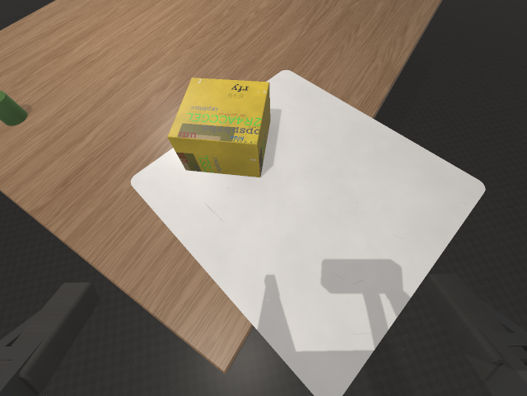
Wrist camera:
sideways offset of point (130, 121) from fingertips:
8 in to the left
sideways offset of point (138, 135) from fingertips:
8 in to the left
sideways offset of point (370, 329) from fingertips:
4 in to the right
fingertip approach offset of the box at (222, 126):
10 in
